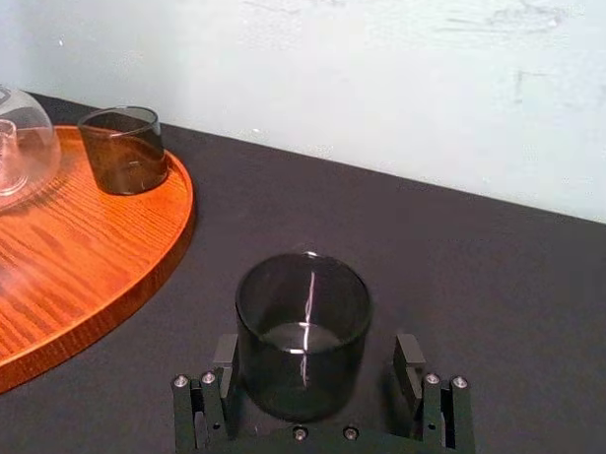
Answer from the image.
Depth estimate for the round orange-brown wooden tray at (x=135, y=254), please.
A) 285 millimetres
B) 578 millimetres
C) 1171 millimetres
A) 285 millimetres
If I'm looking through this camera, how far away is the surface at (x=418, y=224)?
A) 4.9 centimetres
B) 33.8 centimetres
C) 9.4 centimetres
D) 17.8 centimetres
B) 33.8 centimetres
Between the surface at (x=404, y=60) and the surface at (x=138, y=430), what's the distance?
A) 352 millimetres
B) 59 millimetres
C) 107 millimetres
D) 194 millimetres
A) 352 millimetres
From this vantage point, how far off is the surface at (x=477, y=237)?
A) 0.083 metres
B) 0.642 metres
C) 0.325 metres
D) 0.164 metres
C) 0.325 metres
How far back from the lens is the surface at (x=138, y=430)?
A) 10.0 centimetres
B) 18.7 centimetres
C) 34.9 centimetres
B) 18.7 centimetres
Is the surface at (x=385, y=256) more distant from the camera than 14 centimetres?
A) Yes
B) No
A) Yes
